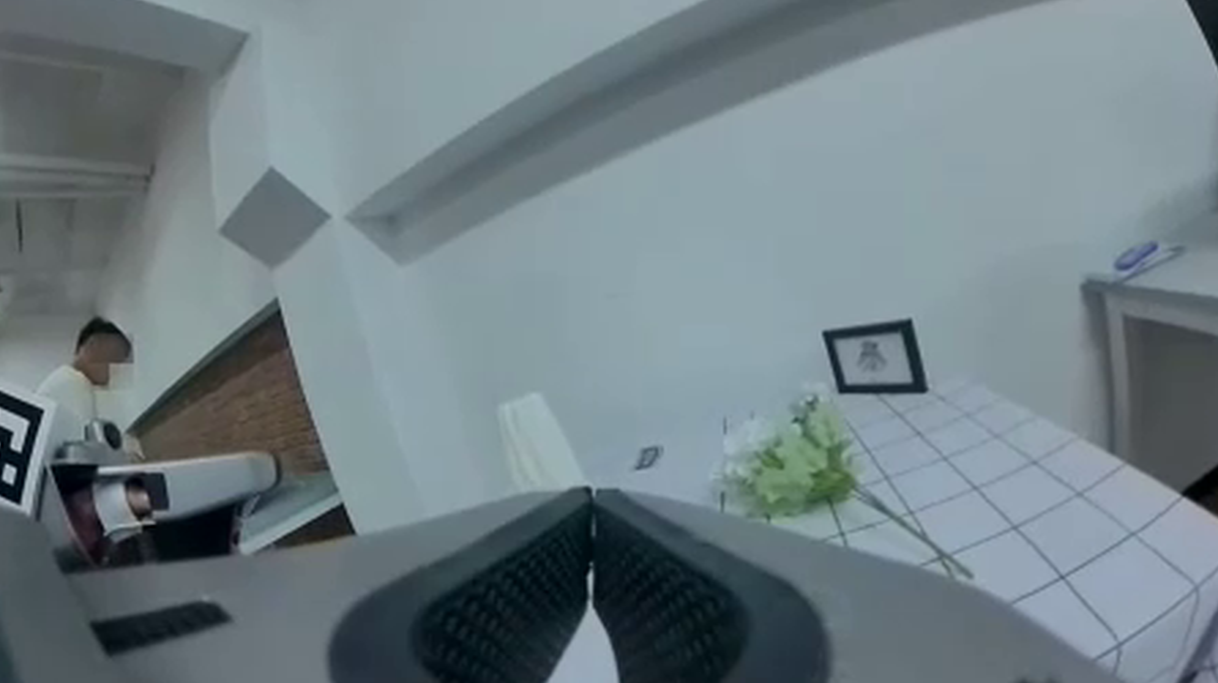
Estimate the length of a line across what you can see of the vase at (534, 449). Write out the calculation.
Physical size ~ 6.3 cm
Edges: (506, 464), (564, 434)
Size in the image = sqrt((564 - 506)**2 + (464 - 434)**2) = 65 px
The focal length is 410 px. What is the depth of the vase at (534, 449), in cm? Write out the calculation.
Depth = focal length * physical size / size in the image = 410 * 6.3 / 65 = 39.7 cm
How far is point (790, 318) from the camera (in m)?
0.768
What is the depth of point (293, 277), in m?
1.044
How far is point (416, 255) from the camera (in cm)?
108.6
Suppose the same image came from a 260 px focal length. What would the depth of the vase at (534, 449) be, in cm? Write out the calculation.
Depth = focal length * physical size / size in the image = 260 * 6.3 / 65 = 25.2 cm
